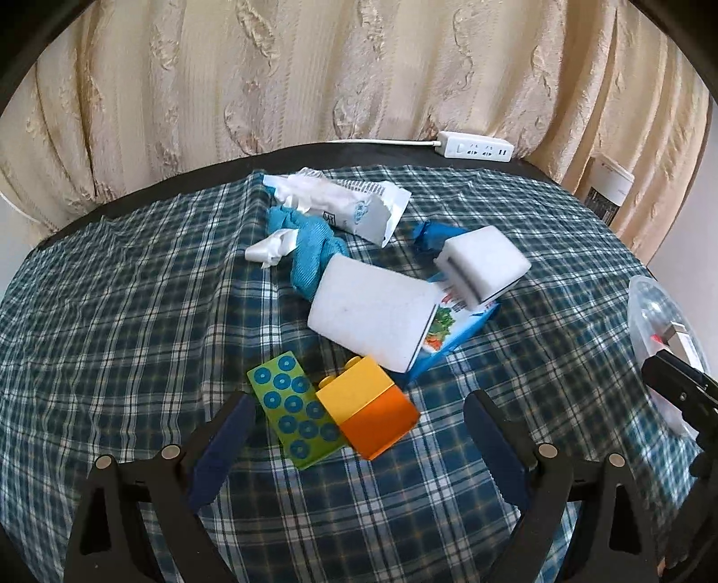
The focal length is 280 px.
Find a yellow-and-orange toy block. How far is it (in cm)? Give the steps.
Pixel: (370, 410)
Edge pixels: (339, 428), (393, 382)
Span in pixels = √((393 − 339)² + (428 − 382)²) = 71 px
Real span ≈ 3.1 cm
Distance = focal length × real span / span in pixels = 280 × 3.1 / 71 = 12.2 cm
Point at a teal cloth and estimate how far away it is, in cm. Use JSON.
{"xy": [317, 243], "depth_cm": 15.0}
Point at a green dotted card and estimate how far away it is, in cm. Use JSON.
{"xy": [305, 428], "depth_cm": 12.3}
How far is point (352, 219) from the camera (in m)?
0.224
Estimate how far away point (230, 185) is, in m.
0.306
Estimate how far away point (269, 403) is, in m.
0.130
